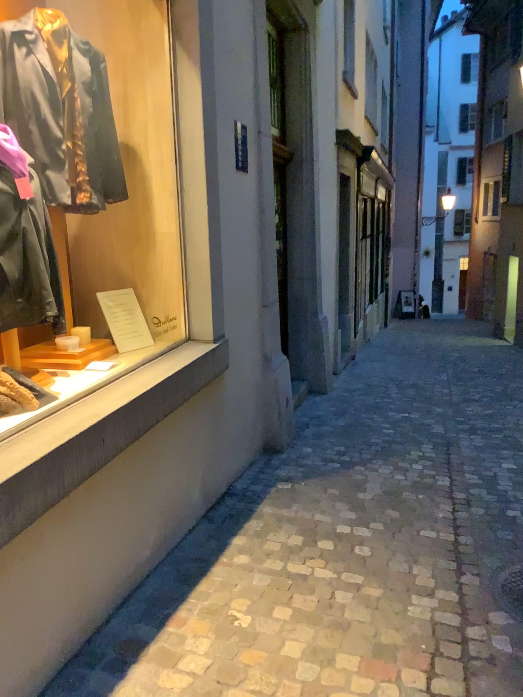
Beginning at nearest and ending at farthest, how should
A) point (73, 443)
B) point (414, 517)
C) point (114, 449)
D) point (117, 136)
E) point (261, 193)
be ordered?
1. point (73, 443)
2. point (114, 449)
3. point (117, 136)
4. point (414, 517)
5. point (261, 193)

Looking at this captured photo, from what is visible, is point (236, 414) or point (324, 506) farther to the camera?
point (236, 414)

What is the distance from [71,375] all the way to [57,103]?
120 cm

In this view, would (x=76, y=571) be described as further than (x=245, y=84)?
No

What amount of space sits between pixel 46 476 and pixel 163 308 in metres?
1.61

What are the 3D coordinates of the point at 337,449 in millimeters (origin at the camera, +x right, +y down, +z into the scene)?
(594, 832, 4426)

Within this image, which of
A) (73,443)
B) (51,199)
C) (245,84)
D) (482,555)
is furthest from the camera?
(245,84)

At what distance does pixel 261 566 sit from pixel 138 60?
8.46 ft

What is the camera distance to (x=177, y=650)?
1.99m

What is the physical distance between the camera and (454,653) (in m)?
2.06

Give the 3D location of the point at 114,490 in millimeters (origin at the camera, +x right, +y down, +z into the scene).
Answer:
(-546, 558, 2158)

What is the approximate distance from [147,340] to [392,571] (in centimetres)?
168

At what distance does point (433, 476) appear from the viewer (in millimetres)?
3869

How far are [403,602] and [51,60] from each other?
2736 millimetres

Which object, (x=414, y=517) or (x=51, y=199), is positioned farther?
(x=414, y=517)

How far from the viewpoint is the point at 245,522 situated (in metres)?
3.04

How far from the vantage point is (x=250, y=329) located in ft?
12.6

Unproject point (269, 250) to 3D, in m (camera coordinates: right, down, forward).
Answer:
(0.07, -0.65, 4.18)

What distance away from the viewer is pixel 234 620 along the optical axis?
2178 millimetres

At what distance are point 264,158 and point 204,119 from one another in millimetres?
727

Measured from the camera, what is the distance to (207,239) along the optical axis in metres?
3.10

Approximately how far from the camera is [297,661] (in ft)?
6.48

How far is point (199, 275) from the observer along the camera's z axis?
3.09 metres
